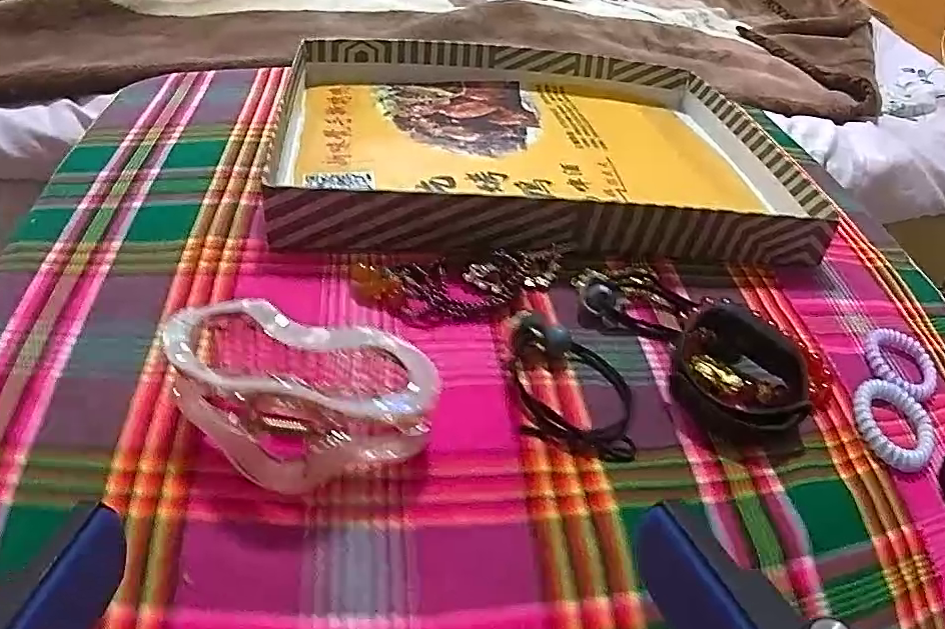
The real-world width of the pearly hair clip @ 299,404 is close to 5.6 centimetres.
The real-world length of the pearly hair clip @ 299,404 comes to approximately 8.6 centimetres.
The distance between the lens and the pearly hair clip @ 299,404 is 18.0 centimetres.
